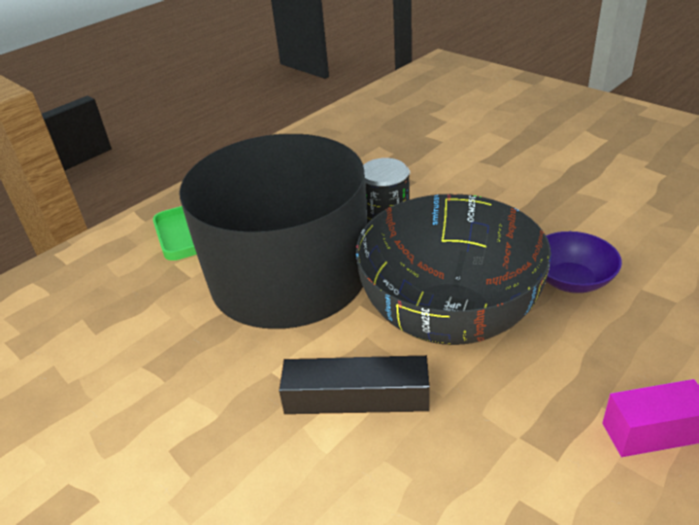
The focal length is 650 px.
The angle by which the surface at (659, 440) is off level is 90 degrees.
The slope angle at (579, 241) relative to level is 64 degrees.
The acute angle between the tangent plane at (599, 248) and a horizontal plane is 65 degrees.
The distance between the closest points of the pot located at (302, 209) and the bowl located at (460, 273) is 0.7 cm.
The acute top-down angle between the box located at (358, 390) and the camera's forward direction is 85 degrees.
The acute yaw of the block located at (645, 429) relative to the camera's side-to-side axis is 9 degrees.
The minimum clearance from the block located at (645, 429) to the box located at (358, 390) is 18.6 cm.
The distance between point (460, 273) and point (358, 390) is 26.4 cm.
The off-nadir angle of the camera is 51 degrees.
